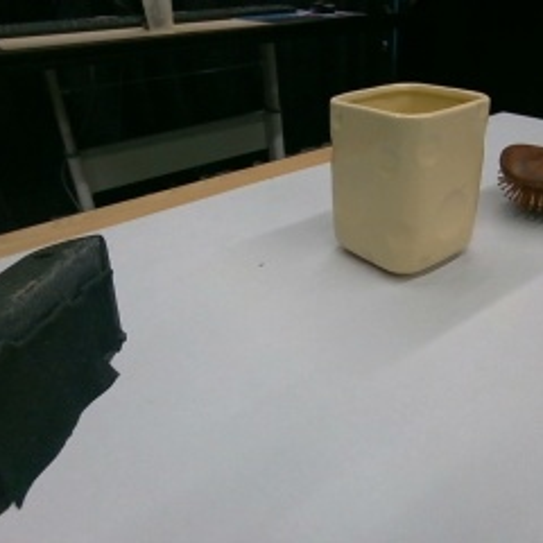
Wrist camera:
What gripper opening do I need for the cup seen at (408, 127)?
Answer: I'd say 0.098 m.
